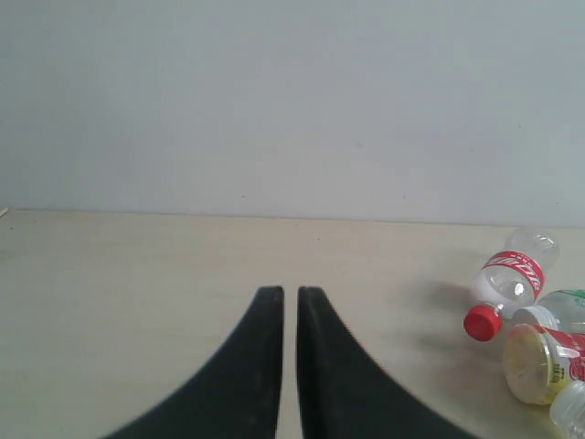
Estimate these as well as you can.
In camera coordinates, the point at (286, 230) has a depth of 68 cm.
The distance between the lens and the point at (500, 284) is 46 cm.
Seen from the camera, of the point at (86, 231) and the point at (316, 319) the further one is the point at (86, 231).
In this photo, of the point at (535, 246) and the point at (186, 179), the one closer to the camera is the point at (535, 246).
